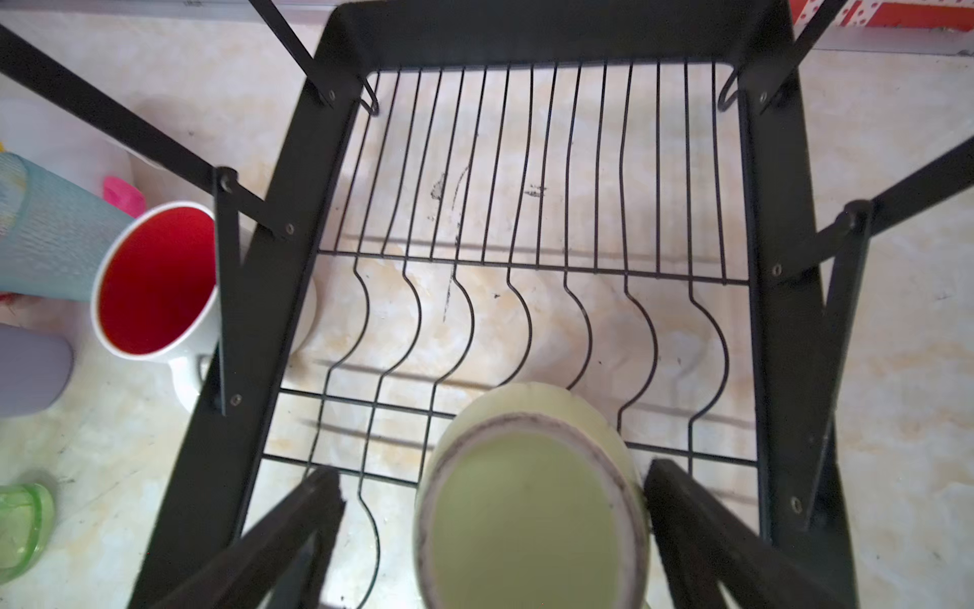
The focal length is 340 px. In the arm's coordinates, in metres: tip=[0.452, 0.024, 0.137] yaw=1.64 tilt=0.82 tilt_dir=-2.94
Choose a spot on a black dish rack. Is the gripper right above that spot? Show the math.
Black dish rack: pixel (785, 315)
Going straight down, the gripper lands at: (518, 462)
Gap right in the image ≈ 0.135 m
Gap up in the image ≈ 0.067 m
Image right, in the arm's axes = (cos(yaw), sin(yaw)) = (cos(1.64), sin(1.64)) = (-0.069, 0.998)
Image up, in the arm's axes = (-sin(yaw), cos(yaw)) = (-0.998, -0.069)
Move = gap right · image right + gap up · image up = 0.135 · (-0.069, 0.998) + 0.067 · (-0.998, -0.069) = (-0.076, 0.130) m
Target = tip + move = (0.452, 0.024) + (-0.076, 0.130) = (0.376, 0.154) m
Length of the move = √((-0.076)² + 0.130²) = 0.151 m
Lined up (within 0.02 m)? 0.151 ≥ 0.02, so no
